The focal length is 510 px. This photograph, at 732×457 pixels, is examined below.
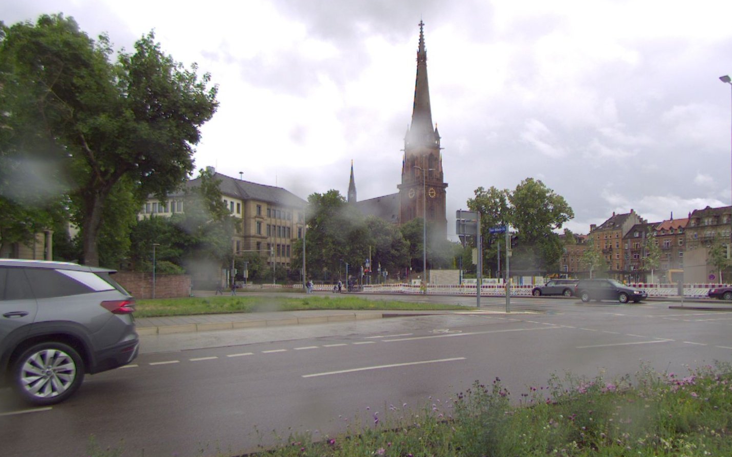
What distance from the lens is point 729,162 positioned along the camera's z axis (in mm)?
29499

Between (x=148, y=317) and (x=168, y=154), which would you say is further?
(x=168, y=154)

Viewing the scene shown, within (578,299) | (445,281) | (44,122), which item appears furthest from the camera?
(445,281)

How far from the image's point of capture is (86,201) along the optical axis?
1992 cm

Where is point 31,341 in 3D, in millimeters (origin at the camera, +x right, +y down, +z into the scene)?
(-3741, 1217, 5615)

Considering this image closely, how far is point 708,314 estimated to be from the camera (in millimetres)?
6461

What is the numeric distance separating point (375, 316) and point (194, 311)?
5.84 metres

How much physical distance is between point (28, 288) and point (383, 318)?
34.5ft

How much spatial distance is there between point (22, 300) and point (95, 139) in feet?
53.8

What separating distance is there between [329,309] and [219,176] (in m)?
53.8

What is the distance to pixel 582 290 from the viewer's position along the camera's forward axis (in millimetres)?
32912

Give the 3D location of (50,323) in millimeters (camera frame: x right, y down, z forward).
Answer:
(-3607, 1043, 5741)

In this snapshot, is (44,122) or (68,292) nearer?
(68,292)

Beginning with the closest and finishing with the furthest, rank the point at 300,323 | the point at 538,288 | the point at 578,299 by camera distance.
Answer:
1. the point at 300,323
2. the point at 578,299
3. the point at 538,288

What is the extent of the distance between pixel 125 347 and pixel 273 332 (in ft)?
22.0

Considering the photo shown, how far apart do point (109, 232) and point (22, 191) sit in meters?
11.9

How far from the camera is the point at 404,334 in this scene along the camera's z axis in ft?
37.6

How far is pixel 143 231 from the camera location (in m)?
58.4

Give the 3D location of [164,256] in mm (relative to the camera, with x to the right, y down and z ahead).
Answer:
(-23640, 3258, 59514)

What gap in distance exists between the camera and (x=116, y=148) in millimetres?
18161

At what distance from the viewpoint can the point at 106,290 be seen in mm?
6151

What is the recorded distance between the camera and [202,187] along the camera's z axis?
216 feet

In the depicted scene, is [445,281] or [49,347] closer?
[49,347]
